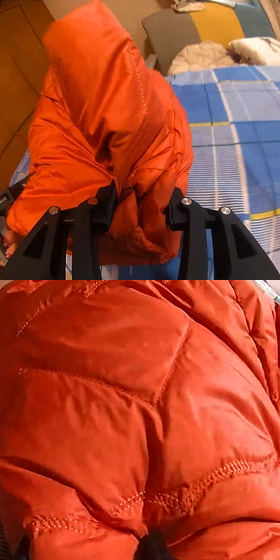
**Question:** I'd like the distance from the camera to the point at x=219, y=488.
[A] 11.1 cm
[B] 20.0 cm
[C] 36.3 cm
**Answer:** [A] 11.1 cm

**Question:** I'd like the distance from the camera to the point at x=182, y=498.
[A] 20.0 cm
[B] 3.1 cm
[C] 5.7 cm
[D] 10.7 cm
**Answer:** [D] 10.7 cm

**Question:** I'd like the distance from the camera to the point at x=162, y=414.
[A] 3.6 cm
[B] 11.5 cm
[C] 6.4 cm
**Answer:** [B] 11.5 cm

**Question:** I'd like the distance from the camera to the point at x=189, y=544.
[A] 2.2 cm
[B] 3.7 cm
[C] 6.2 cm
[D] 10.3 cm
**Answer:** [D] 10.3 cm

**Question:** I'd like the distance from the camera to the point at x=183, y=483.
[A] 6.3 cm
[B] 10.9 cm
**Answer:** [B] 10.9 cm

